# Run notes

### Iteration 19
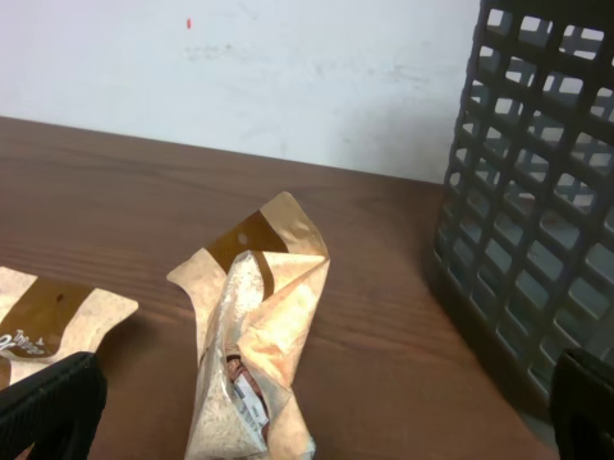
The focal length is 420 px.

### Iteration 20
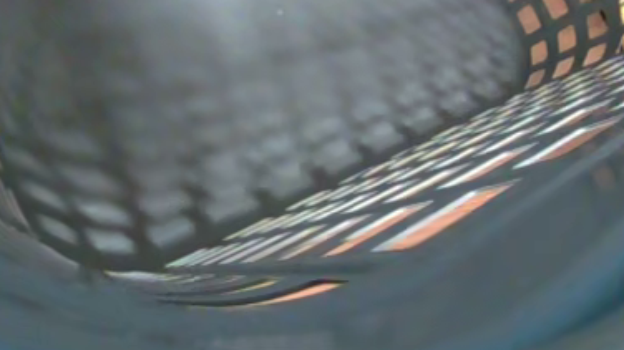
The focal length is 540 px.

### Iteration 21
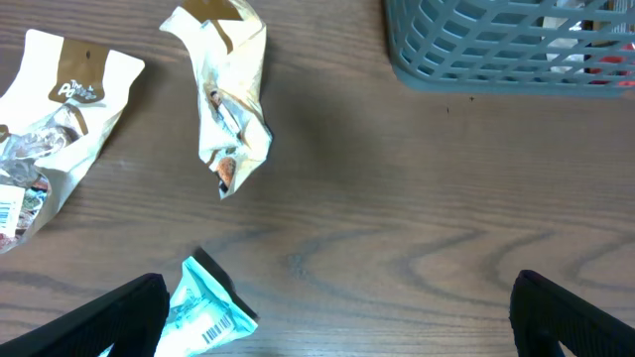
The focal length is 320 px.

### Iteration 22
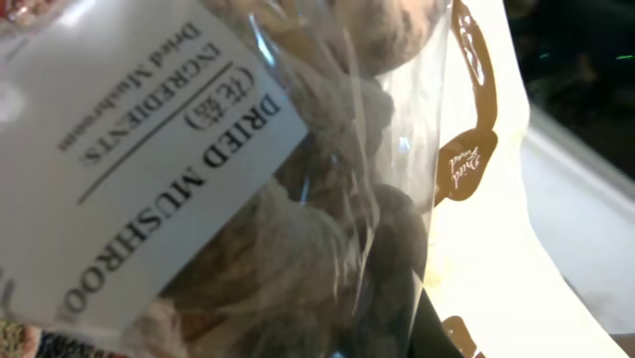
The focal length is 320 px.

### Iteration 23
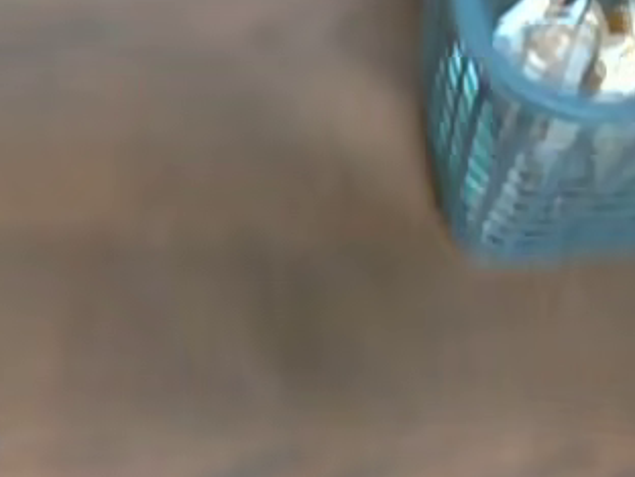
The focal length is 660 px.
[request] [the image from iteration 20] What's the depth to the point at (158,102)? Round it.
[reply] Approx. 0.28 metres.
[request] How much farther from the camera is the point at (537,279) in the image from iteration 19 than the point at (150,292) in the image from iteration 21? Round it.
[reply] 0.17 metres.
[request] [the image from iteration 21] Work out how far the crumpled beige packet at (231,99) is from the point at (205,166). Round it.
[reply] Approx. 0.08 metres.
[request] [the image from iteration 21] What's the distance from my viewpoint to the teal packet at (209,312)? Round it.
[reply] Approx. 0.26 metres.
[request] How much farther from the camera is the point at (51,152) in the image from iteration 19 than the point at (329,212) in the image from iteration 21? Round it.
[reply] 0.20 metres.
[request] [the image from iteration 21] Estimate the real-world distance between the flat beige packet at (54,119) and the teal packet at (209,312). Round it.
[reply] Approx. 0.22 metres.
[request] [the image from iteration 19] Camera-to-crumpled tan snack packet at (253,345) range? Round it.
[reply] Approx. 0.25 metres.
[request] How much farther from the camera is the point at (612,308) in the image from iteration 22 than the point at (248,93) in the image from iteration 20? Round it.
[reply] 0.44 metres.
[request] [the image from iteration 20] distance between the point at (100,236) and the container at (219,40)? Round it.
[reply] Approx. 0.13 metres.
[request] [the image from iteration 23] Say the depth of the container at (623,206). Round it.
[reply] Approx. 0.49 metres.
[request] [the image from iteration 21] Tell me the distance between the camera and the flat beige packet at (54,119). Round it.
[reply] Approx. 0.29 metres.
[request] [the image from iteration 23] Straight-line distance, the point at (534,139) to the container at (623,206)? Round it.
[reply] Approx. 0.15 metres.
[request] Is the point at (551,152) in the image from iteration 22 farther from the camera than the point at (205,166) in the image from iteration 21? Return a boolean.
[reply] True
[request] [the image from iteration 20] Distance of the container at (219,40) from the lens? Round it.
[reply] Approx. 0.31 metres.
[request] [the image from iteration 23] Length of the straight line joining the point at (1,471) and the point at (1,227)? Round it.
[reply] Approx. 0.21 metres.
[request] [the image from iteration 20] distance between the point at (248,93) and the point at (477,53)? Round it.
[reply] Approx. 0.19 metres.
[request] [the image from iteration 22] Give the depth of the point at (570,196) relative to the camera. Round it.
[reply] Approx. 0.49 metres.
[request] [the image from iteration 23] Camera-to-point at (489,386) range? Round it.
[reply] Approx. 0.54 metres.
